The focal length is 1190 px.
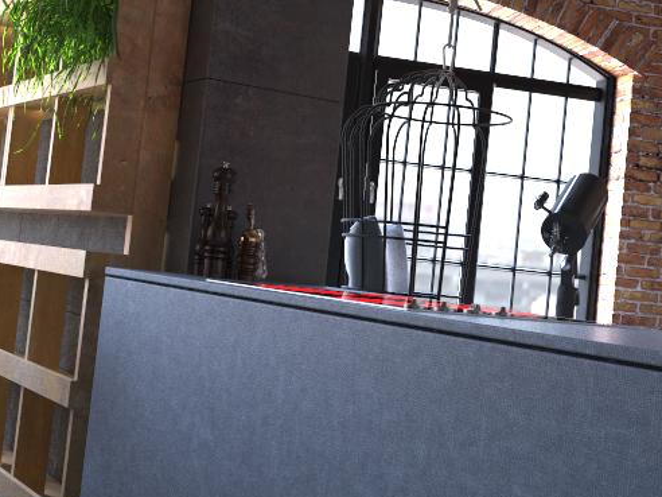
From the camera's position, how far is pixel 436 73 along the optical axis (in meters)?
4.80

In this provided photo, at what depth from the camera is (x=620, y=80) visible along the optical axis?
6634 millimetres

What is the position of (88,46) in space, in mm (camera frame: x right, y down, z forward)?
(-639, -533, 3154)

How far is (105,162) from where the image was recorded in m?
3.08

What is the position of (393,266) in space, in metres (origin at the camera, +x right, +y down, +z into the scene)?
(0.26, 0.07, 4.86)

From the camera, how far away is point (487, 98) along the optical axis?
658 cm

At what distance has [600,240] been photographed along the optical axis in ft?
21.9

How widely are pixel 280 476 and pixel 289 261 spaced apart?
116 cm

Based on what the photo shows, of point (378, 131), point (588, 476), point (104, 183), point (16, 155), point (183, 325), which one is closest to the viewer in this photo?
point (588, 476)

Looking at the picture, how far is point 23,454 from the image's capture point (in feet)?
11.4

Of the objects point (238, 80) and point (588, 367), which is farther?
point (238, 80)

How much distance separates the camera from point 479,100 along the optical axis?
6.57 m

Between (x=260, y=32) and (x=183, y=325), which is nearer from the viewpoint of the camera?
(x=183, y=325)

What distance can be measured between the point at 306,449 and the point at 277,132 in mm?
1310

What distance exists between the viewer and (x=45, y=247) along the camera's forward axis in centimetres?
337

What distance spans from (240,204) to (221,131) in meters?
0.19

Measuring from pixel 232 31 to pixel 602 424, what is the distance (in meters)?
1.92

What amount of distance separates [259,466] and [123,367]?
719 millimetres

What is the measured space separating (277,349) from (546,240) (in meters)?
3.55

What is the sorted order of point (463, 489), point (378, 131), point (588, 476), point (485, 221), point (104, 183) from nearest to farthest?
1. point (588, 476)
2. point (463, 489)
3. point (104, 183)
4. point (378, 131)
5. point (485, 221)

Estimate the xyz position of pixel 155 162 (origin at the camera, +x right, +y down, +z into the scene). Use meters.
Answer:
(-0.46, -0.23, 3.14)

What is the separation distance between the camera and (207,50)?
3.06 metres

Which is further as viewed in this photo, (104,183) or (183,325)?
(104,183)
